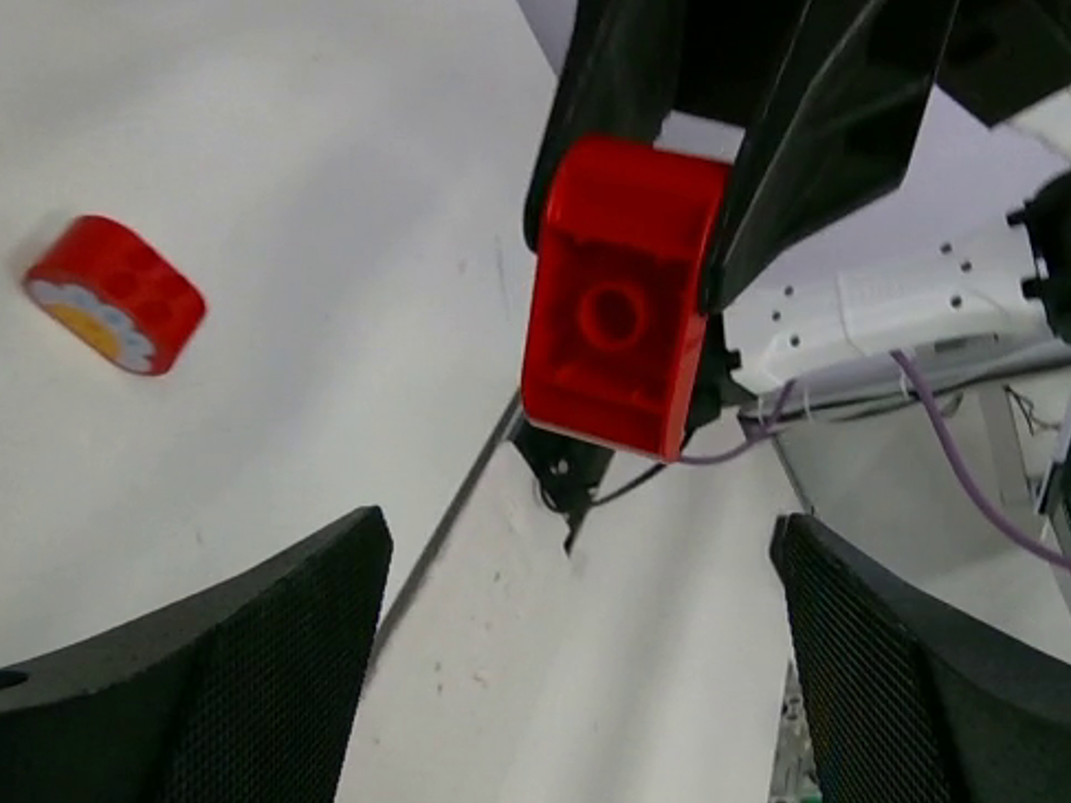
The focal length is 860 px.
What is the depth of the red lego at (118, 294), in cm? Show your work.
Actual size ≈ 4.8 cm
Edge pixels: (82, 340), (153, 251)
Size in the image = √((153 - 82)² + (340 - 251)²) = 114 px
Distance = focal length × actual size / size in the image = 860 × 4.8 / 114 = 36.2 cm
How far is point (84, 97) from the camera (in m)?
0.379
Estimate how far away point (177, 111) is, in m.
0.419
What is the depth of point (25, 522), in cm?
32.4
